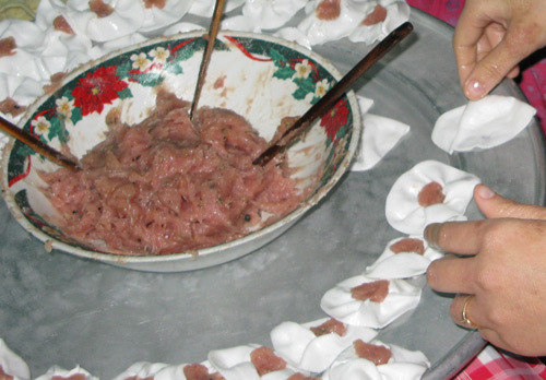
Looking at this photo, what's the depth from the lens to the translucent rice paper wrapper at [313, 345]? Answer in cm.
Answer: About 52.9 cm.
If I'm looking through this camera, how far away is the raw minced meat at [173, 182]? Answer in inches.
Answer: About 23.2 in.
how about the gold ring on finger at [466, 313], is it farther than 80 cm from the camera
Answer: No.
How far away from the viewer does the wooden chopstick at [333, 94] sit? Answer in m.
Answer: About 0.574 m.
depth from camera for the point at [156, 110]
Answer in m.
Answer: About 0.663 m.
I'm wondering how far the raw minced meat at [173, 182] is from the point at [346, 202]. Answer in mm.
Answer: About 114 mm.
